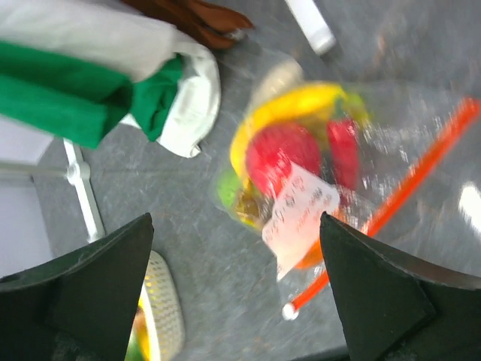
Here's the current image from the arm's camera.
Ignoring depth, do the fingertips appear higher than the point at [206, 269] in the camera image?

Yes

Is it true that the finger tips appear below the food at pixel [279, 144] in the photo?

Yes

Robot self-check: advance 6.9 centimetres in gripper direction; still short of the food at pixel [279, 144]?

Yes

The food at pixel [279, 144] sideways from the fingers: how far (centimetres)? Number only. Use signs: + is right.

4.3

